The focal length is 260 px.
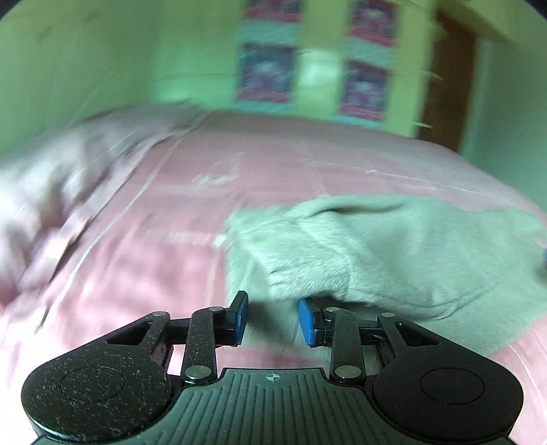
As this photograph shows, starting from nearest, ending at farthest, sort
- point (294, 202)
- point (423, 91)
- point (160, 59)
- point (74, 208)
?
point (74, 208) → point (294, 202) → point (160, 59) → point (423, 91)

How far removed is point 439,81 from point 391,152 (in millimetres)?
2141

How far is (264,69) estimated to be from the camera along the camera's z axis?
151.7cm

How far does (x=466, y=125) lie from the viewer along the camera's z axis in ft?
7.09

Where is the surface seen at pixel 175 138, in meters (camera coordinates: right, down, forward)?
(-0.243, -0.241, 0.568)

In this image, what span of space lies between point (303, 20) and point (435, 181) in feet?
5.08

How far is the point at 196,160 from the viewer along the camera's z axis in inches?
18.46

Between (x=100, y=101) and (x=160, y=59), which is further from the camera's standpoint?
(x=160, y=59)

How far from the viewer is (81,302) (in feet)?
0.56

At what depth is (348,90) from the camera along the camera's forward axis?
1633 millimetres

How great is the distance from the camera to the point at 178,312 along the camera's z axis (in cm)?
18.6

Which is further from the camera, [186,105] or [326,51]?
[326,51]

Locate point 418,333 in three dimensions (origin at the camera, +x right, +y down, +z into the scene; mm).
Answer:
(53, 36, 80)

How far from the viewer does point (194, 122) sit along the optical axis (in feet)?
2.65

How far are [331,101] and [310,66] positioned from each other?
0.30m

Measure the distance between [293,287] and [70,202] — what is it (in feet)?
1.08

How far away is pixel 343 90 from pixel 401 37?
2.360ft

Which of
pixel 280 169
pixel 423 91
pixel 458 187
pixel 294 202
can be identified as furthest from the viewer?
pixel 423 91

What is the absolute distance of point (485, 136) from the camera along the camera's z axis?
2.07m

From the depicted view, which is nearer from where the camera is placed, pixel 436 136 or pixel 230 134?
pixel 230 134

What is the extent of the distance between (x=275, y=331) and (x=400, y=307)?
8.4 centimetres

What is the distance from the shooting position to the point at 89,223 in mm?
264

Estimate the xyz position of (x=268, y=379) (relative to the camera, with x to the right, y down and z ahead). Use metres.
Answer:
(-0.002, 0.037, 0.060)
